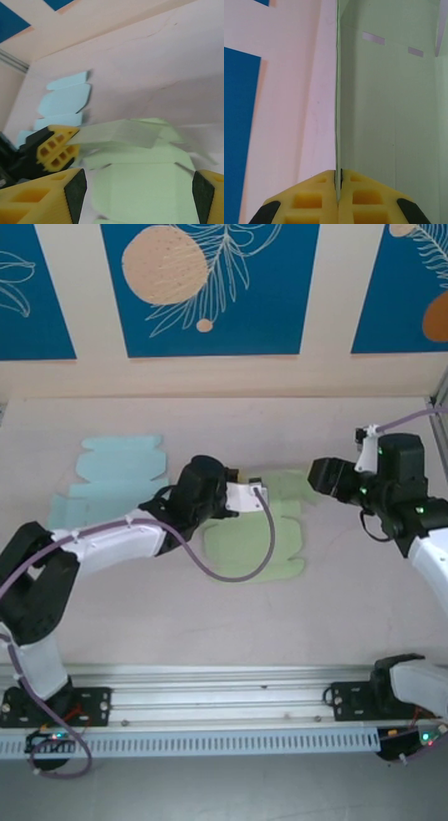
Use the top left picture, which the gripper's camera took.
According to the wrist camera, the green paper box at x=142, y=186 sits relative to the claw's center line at 0.200m down.
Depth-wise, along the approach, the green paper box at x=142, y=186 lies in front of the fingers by 0.168m.
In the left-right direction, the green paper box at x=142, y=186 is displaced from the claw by 0.008m to the right.
